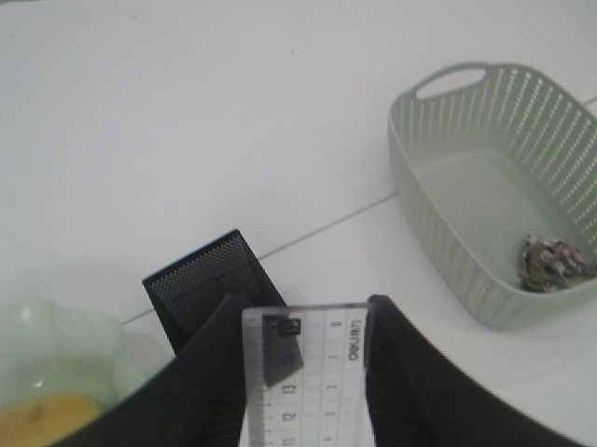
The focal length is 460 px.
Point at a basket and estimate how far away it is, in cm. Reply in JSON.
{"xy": [449, 233], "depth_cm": 32.2}
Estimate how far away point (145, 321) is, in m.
0.396
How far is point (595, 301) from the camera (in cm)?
37.4
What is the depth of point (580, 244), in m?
0.401
